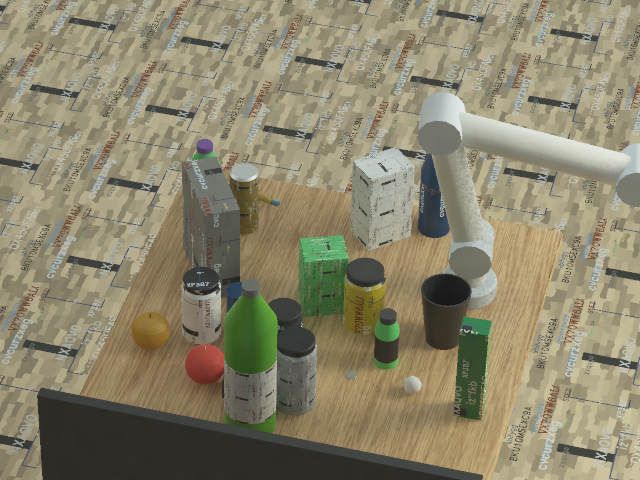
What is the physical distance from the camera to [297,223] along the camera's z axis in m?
4.93

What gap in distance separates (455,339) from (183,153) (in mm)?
1722

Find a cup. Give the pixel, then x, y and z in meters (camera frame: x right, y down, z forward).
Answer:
[444, 309], at (0.215, 0.120, 4.598)

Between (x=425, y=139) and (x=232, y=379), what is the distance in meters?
0.53

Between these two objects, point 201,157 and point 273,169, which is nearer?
point 201,157

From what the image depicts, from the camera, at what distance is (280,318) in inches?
180.48

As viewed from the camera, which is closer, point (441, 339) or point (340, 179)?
point (441, 339)

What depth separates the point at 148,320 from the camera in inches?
182.09

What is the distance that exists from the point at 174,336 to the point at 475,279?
1.790 feet

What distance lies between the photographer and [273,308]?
15.104ft

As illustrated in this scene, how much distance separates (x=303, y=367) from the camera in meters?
4.46

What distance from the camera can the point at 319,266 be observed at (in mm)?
4663

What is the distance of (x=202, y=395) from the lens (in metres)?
4.57

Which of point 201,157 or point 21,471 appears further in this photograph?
point 21,471

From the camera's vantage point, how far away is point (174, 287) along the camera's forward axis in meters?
4.79

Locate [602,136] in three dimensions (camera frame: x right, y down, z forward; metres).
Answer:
(0.673, -0.247, 6.334)

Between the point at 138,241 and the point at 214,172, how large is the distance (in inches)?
51.07

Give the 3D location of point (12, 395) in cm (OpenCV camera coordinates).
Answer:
(-64.8, 32.8, 560.3)
